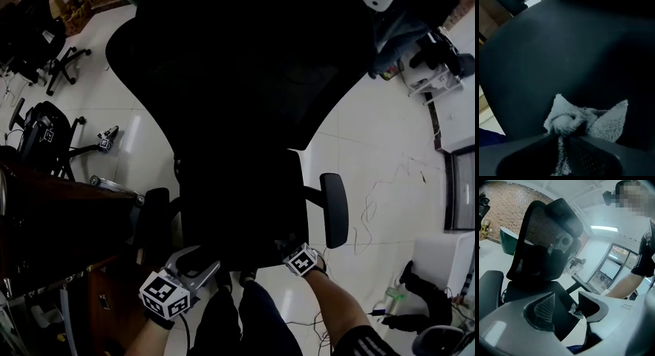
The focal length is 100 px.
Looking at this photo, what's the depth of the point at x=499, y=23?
The camera is 53.7 centimeters from the point at x=499, y=23.
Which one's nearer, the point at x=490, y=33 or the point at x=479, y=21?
Looks like the point at x=479, y=21.
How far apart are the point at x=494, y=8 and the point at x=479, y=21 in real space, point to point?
Close to 13.1 centimeters.
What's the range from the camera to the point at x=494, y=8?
43.9 centimeters from the camera.
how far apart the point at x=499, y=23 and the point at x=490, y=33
approx 9.6 centimeters
